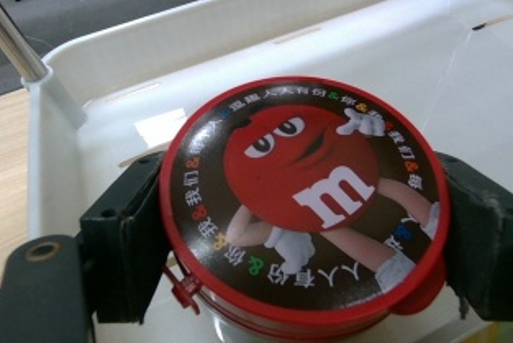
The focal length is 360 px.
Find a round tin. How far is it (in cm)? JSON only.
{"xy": [302, 186], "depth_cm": 7.9}
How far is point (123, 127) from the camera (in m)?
0.20
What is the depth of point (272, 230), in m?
0.07
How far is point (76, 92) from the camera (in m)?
0.21
